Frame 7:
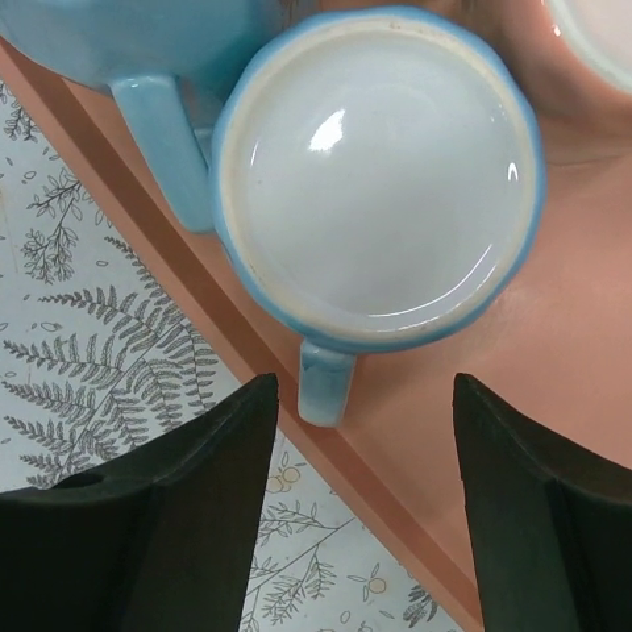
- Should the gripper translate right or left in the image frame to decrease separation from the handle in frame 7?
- Left
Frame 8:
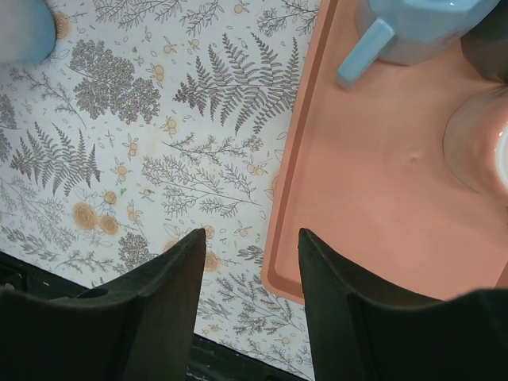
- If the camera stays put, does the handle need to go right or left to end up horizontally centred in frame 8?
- Left
